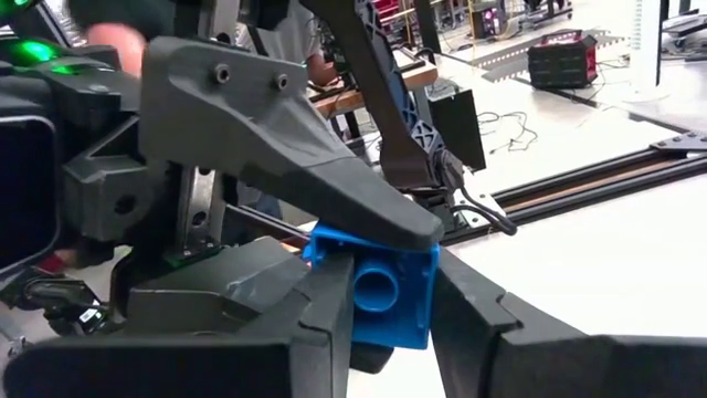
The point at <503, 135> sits 2.678 metres from the camera.
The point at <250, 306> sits 0.108 metres from the camera.
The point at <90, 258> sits 0.121 metres from the camera.
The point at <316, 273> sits 0.081 metres from the camera.
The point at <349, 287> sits 0.079 metres from the camera.
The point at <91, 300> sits 0.558 metres from the camera.
